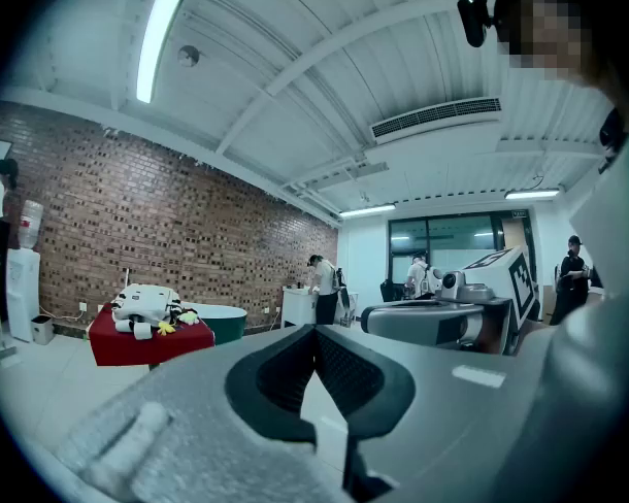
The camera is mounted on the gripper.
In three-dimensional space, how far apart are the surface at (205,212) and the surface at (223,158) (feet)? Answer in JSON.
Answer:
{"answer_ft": 2.9}
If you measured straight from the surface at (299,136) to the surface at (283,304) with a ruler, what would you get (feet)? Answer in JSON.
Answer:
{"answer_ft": 9.1}
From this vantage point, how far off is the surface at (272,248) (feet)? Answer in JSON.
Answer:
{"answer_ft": 8.8}
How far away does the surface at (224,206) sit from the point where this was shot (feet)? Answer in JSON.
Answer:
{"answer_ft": 6.6}
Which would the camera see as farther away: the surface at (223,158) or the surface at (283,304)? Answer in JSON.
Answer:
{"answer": "surface at (283,304)"}
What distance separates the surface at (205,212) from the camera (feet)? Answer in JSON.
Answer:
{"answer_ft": 5.9}
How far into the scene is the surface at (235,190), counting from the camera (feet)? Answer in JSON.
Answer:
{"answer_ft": 7.0}
